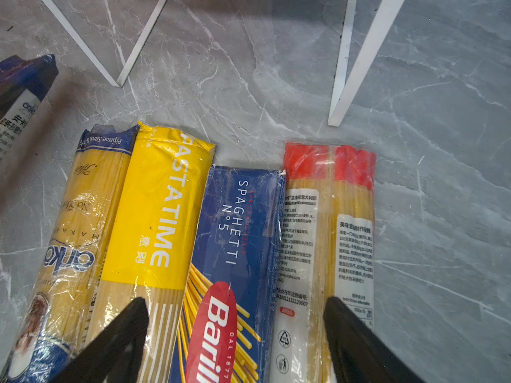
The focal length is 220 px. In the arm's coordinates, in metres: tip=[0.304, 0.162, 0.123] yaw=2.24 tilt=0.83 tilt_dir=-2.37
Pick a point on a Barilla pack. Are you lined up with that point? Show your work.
Barilla pack: pixel (231, 265)
Where the gripper would land, going straight down: (247, 293)
Gap right in the picture ≈ -0.012 m
Gap up in the picture ≈ 0.019 m
Picture right, in the arm's axes = (cos(yaw), sin(yaw)) = (cos(2.24), sin(2.24)) = (-0.620, 0.784)
Picture up, in the arm's axes = (-sin(yaw), cos(yaw)) = (-0.784, -0.620)
Move = gap right · picture right + gap up · picture up = -0.012 · (-0.620, 0.784) + 0.019 · (-0.784, -0.620) = (-0.007, -0.021) m
New position = tip + move = (0.304, 0.162) + (-0.007, -0.021) = (0.297, 0.141) m
Distance to move = √((-0.007)² + (-0.021)²) = 0.022 m
Lined up (within 0.02 m)? 0.022 ≥ 0.02, so no
